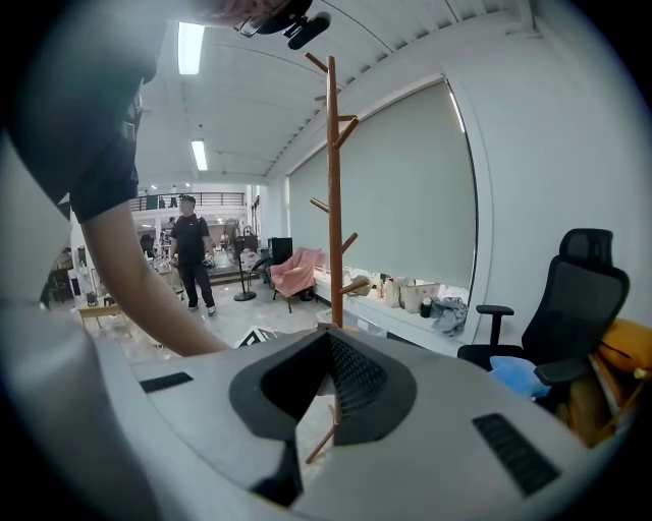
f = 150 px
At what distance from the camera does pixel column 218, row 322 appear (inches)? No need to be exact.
In camera coordinates, pixel column 218, row 322 has a depth of 73in.

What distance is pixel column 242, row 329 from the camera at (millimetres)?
In this image, the depth of pixel column 242, row 329 is roughly 1743mm.

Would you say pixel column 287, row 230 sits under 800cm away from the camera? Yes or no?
yes

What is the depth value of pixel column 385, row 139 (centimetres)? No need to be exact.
Pixel column 385, row 139 sits 149cm from the camera.

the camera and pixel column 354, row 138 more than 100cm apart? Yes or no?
yes

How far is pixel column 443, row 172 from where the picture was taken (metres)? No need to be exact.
The depth of pixel column 443, row 172 is 1.09m.

